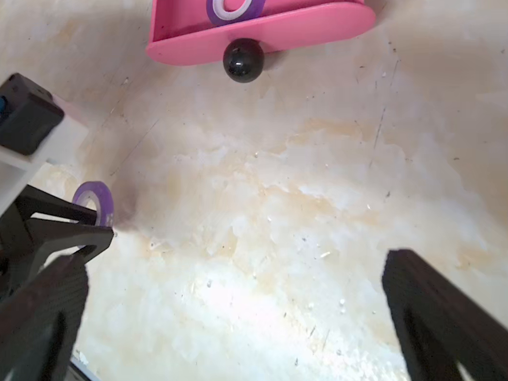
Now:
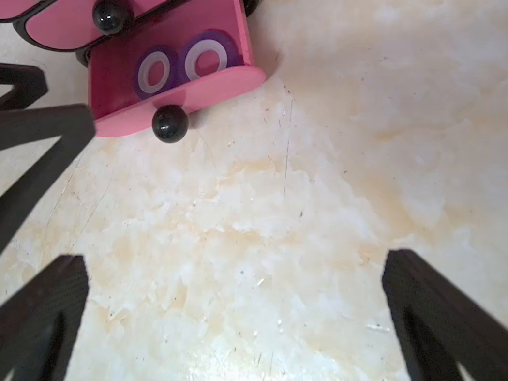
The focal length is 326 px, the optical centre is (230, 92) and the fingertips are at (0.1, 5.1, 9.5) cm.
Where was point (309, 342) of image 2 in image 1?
[376, 331]
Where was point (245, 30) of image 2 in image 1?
out of view
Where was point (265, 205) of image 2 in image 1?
[343, 175]
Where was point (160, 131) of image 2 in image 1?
[232, 67]
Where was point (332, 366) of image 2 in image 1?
[399, 363]
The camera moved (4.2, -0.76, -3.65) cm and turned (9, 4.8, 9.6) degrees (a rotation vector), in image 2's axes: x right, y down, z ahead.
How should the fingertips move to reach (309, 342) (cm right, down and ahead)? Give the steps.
Match in image 1: (376, 331)
Lens distortion: small
With the camera's turn undone = (376, 331) rotated by (-9, -4.8, -9.6) degrees = (406, 378)
Shift in x = 406 − 309 = 97 px
Pixels from centre = 406 − 230 = 176 px
Depth = (focal length × move right − pixels from centre × move ahead) / shift = (326 × 4.2 − 176 × (-3.65)) / 97 = (1369.2 − (-642.4)) / 97 = 2011.6 / 97 = 20.7 cm
Right of the camera ≈ 5.1 cm
Down from the camera ≈ 14.8 cm
Offset = (right, down, depth) − fingertips = (5.1, 14.8, 20.7) − (0.1, 5.1, 9.5) = (5.0, 9.7, 11.2) cm
Between the fingers? no
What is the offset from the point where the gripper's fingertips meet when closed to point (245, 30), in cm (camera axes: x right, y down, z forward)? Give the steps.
Match in image 1: out of view, so can't triangulate
Depth ≈ 26.1 cm
Right of the camera ≈ 1.2 cm
Down from the camera ≈ -4.7 cm
Offset = (right, down, depth) − fingertips = (1.2, -4.7, 26.1) − (0.1, 5.1, 9.5) = (1.1, -9.8, 16.6) cm
Between the fingers? no
